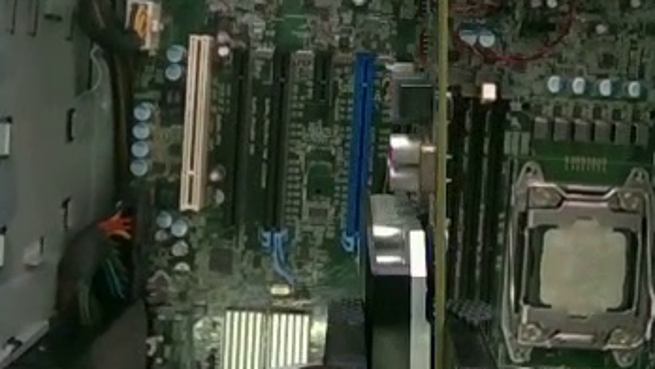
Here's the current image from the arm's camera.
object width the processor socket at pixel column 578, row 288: 8 centimetres
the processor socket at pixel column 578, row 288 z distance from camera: 37 centimetres
